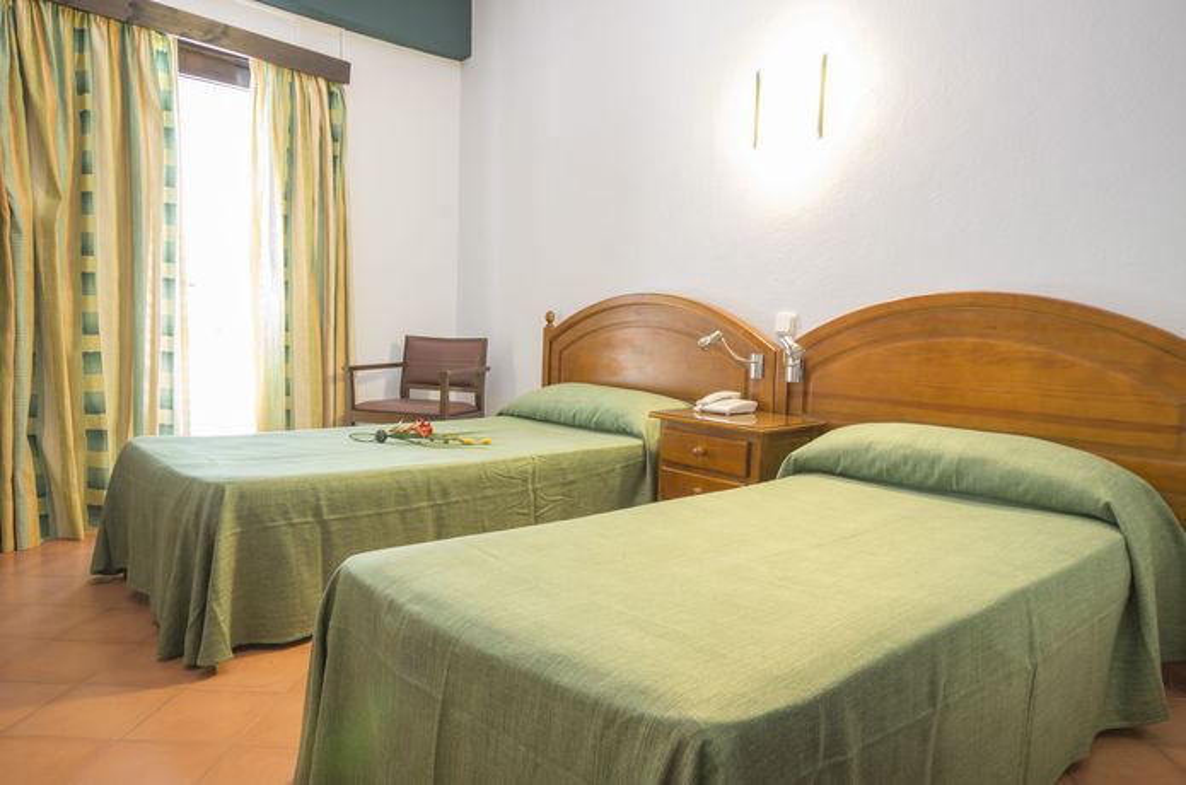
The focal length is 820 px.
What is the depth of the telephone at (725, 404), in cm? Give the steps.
Edge pixels: (695, 403), (758, 403)
True size parallel to the image plane ~ 24.9 cm
Size in pixels = 758 - 695 = 63 px
Distance = focal length * true size / size in pixels = 820 * 24.9 / 63 = 324.1 cm
